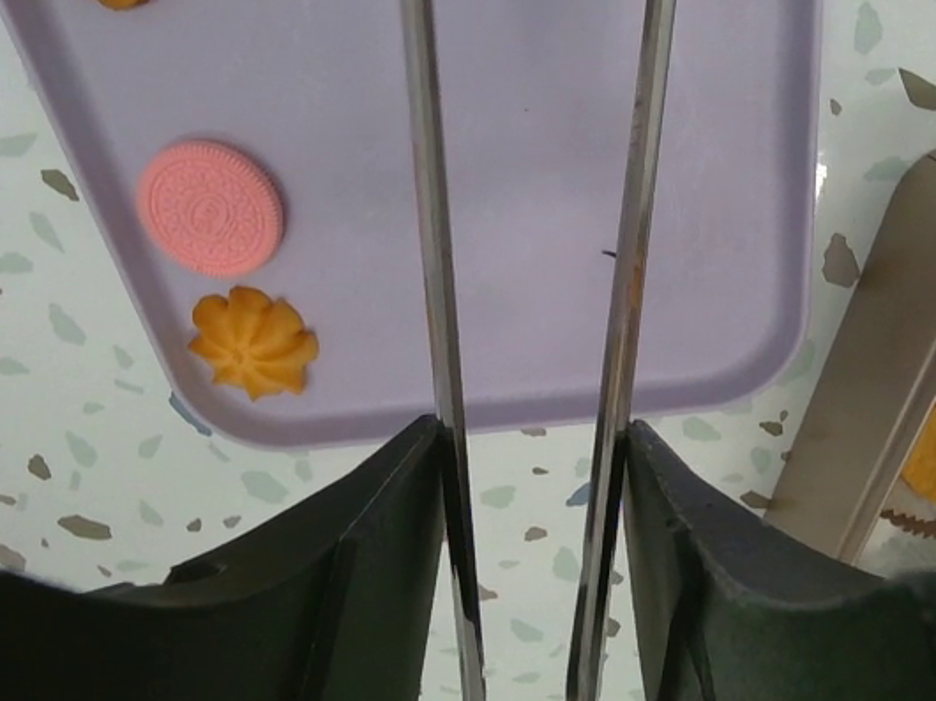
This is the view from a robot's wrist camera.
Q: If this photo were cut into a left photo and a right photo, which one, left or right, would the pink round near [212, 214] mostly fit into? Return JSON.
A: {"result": "left"}
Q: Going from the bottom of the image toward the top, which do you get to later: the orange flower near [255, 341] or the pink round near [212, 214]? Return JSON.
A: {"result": "the pink round"}
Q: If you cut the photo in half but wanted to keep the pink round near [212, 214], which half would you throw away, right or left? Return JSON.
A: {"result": "right"}
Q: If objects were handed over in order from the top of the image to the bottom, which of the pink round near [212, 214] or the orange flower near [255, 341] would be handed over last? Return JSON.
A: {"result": "the orange flower"}
